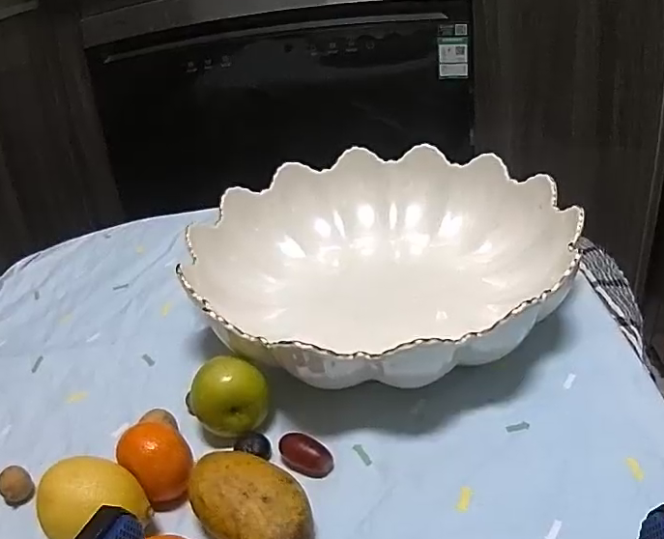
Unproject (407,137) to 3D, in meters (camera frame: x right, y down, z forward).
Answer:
(0.115, -0.208, 0.914)

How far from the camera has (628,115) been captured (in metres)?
0.856

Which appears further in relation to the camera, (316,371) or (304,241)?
(304,241)

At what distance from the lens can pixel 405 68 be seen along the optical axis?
85.3 cm

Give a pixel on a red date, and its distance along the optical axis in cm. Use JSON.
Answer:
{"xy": [306, 454], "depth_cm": 31.5}

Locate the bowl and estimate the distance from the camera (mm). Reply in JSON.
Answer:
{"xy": [384, 275], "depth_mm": 474}

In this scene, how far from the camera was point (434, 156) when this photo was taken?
1.718ft

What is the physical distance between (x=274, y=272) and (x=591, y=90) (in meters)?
0.642

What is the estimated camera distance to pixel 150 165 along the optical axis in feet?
3.158

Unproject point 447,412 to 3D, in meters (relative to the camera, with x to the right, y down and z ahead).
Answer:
(0.068, 0.085, 0.342)

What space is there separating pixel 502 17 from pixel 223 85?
0.430 meters

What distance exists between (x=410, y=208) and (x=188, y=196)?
565 mm

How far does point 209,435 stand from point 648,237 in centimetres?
90.5

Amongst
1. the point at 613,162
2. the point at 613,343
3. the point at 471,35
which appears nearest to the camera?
the point at 613,343

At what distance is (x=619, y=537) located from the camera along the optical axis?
0.245 m

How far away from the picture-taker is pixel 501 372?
14.30 inches

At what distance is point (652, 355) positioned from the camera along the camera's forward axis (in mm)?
1027

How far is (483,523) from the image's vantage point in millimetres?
271

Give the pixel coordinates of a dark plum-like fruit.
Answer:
(253, 444)

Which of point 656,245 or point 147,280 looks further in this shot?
point 656,245
